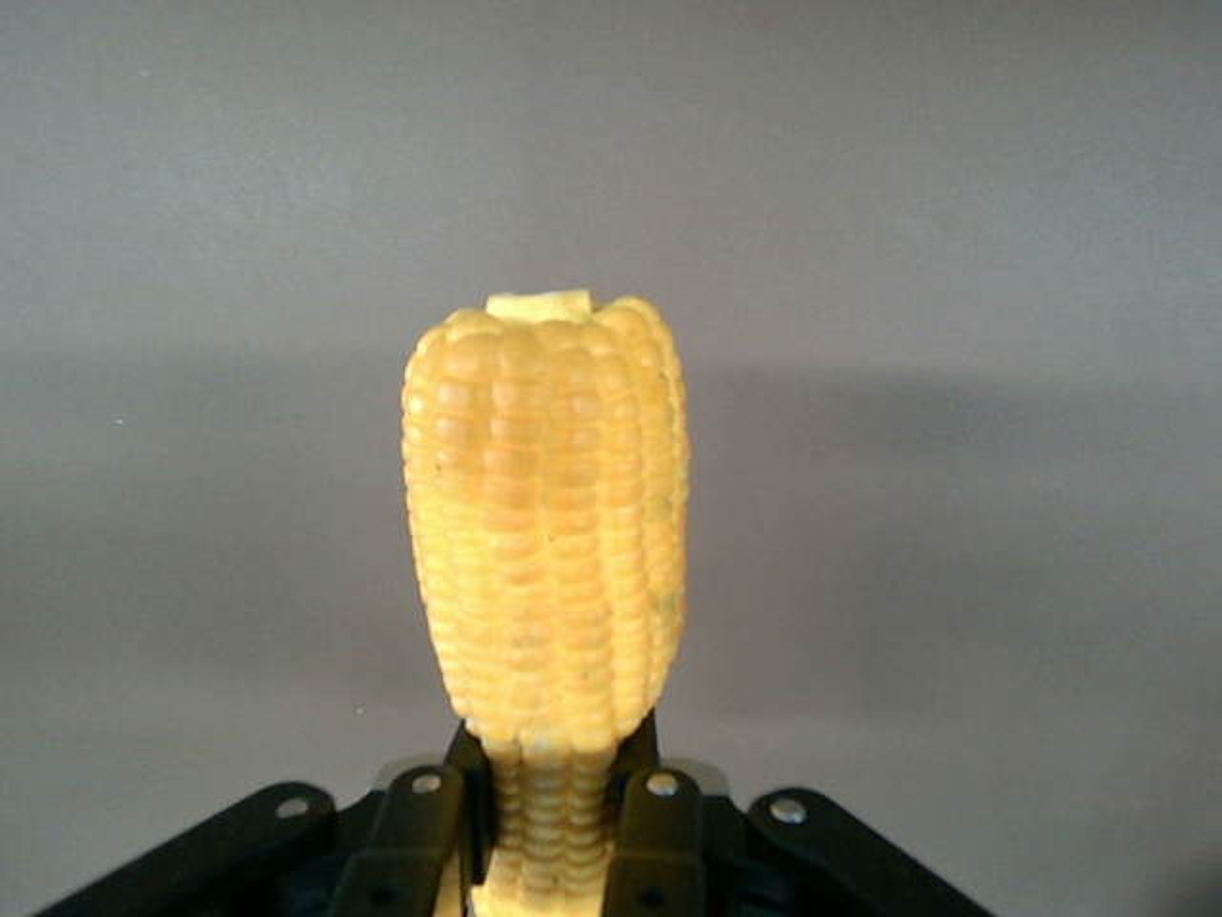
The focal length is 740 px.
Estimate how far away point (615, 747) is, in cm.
13.1
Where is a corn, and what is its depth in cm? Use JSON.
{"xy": [545, 421], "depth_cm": 10.8}
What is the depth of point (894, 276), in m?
0.302
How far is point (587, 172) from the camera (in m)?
0.295
